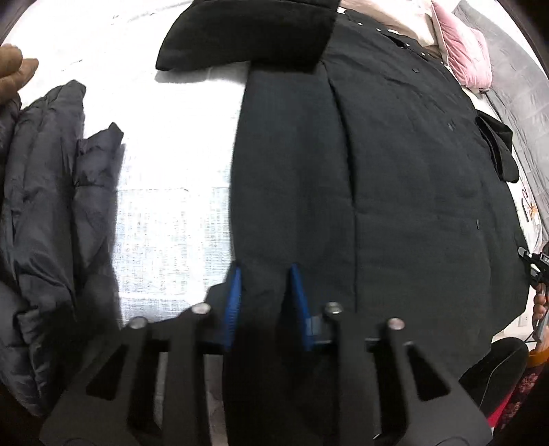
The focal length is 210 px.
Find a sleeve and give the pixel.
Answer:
[247, 38]

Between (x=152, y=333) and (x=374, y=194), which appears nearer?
(x=152, y=333)

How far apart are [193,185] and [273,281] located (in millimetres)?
84

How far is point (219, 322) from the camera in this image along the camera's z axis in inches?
2.86

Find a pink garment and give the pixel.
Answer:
(463,48)

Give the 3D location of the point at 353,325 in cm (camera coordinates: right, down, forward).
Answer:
(3.2, 4.0, 6.8)

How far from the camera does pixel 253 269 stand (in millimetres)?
120

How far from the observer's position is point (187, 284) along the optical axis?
121 millimetres

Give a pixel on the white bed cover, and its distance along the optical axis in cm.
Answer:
(172, 213), 13.2 cm

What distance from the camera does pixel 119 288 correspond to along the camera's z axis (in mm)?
111

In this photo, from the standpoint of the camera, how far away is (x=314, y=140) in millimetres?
153

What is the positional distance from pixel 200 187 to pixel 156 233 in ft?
0.14

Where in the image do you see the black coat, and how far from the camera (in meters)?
(395, 165), 0.163 meters

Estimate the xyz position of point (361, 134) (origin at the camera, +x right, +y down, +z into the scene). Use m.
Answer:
(0.083, -0.077, 0.166)

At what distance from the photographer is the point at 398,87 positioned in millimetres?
217

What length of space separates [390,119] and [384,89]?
6.2 centimetres

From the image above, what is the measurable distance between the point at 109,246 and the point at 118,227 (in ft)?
0.05

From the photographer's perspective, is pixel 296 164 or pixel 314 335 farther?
pixel 296 164

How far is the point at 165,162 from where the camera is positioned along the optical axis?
5.52 inches

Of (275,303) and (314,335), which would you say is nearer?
(314,335)

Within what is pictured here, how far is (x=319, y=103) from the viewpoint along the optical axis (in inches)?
6.61

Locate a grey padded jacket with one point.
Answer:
(51, 206)
